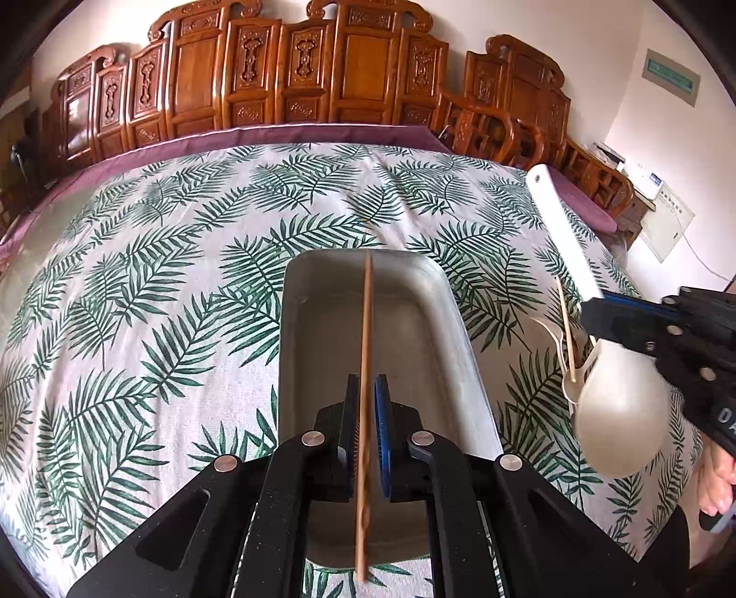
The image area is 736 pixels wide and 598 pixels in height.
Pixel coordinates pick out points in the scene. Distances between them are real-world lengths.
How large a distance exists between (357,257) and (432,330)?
0.089 m

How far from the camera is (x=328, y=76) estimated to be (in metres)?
0.819

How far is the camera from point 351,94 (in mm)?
889

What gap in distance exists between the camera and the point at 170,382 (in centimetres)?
18.1

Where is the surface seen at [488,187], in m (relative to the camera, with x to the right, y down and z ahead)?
(0.234, -0.243, 0.476)

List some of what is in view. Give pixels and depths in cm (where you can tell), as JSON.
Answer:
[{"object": "table", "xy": [138, 276], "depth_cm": 23.6}, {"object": "wooden chopstick", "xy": [367, 331]}, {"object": "metal tray", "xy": [428, 295], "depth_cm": 24.0}]

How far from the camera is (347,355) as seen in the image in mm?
221

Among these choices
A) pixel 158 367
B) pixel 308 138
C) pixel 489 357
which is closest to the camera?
pixel 158 367

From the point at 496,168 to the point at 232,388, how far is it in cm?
67.6

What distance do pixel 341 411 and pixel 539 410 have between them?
8.15 inches

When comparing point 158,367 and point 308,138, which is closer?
point 158,367

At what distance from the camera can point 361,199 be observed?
0.368 m

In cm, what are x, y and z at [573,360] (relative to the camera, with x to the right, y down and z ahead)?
(19.9, 4.6, 21.8)

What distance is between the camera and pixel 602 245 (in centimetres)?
45.6

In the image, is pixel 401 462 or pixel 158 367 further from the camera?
pixel 158 367

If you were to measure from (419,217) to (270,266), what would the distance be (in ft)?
0.675

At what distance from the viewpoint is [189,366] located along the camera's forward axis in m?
0.193

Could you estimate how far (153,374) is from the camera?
180 millimetres
